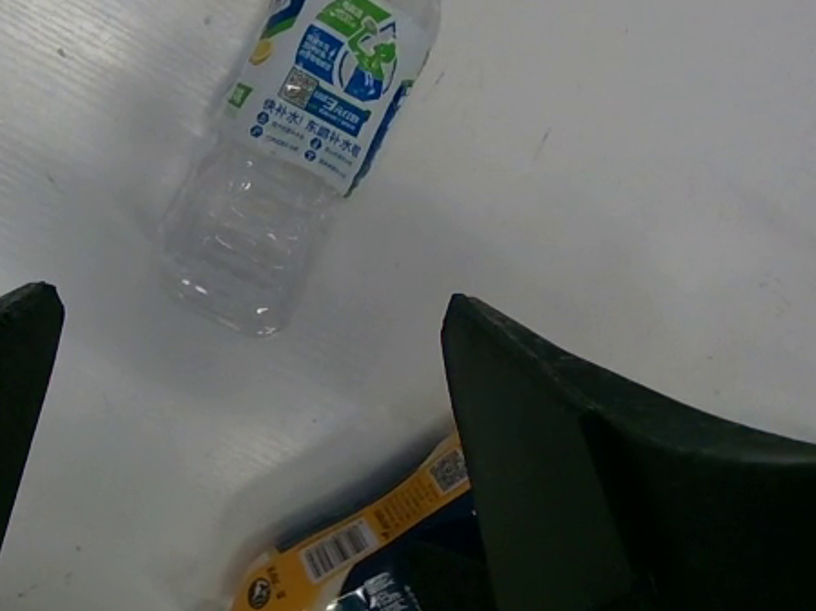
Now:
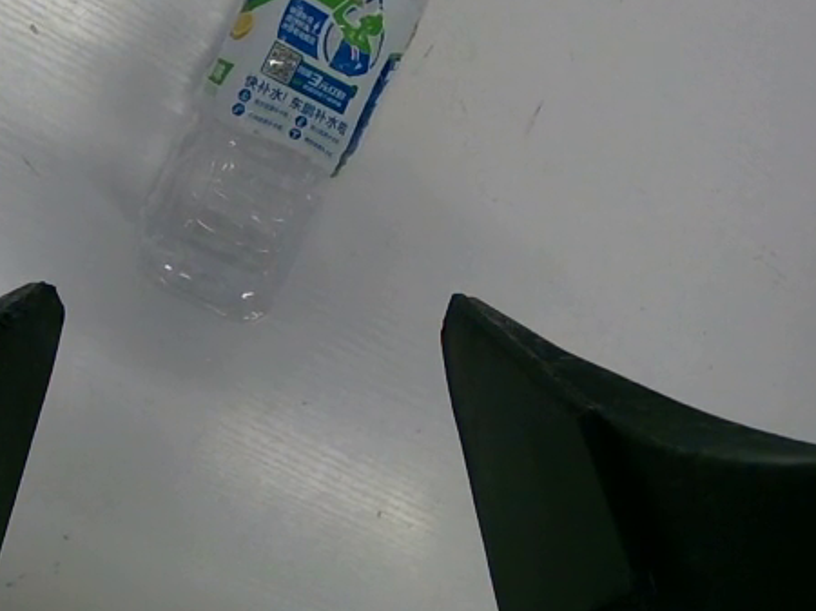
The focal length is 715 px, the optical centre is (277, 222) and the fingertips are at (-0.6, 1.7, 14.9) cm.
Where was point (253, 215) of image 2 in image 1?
[268, 233]
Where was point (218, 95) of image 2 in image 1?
[237, 117]
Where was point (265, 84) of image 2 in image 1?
[282, 107]
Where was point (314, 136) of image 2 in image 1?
[328, 158]
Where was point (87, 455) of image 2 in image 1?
[100, 468]
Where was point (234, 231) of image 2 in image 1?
[250, 248]
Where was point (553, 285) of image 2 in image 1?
[560, 308]
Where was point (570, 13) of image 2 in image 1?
[576, 44]
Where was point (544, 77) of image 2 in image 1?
[551, 104]
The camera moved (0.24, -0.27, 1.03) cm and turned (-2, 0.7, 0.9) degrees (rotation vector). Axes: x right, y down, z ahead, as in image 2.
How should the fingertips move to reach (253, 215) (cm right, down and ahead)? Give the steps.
Match in image 1: (268, 233)
Lens distortion: small
Without the rotation = (268, 233) rotated by (2, -0.7, -0.9) degrees = (259, 208)
Shift in y = 208 - 215 = -7 px, too small to triangulate
Depth by eye ~ 26.3 cm
Right of the camera = (x - centre x) * depth / focal length = (253 - 277) * 26.3 / 715 = -0.9 cm
Down from the camera = (y - centre y) * depth / focal length = (215 - 222) * 26.3 / 715 = -0.3 cm
Offset = (right, down, depth) - fingertips = (-0.9, -0.3, 26.3) - (-0.6, 1.7, 14.9) = (-0.3, -2.0, 11.4) cm
Would closing now pinch that exact spot? no
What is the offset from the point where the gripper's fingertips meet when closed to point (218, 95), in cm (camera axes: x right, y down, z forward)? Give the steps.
Match in image 1: (237, 117)
Lens distortion: small
Without the rotation = (237, 117) rotated by (2, -0.7, -0.9) degrees = (226, 92)
Shift in x = 226 - 218 = 8 px, too small to triangulate
Depth by eye ~ 25.5 cm
Right of the camera = (x - centre x) * depth / focal length = (218 - 277) * 25.5 / 715 = -2.1 cm
Down from the camera = (y - centre y) * depth / focal length = (95 - 222) * 25.5 / 715 = -4.5 cm
Offset = (right, down, depth) - fingertips = (-2.1, -4.5, 25.5) - (-0.6, 1.7, 14.9) = (-1.5, -6.2, 10.6) cm
Would closing now pinch that exact spot? no
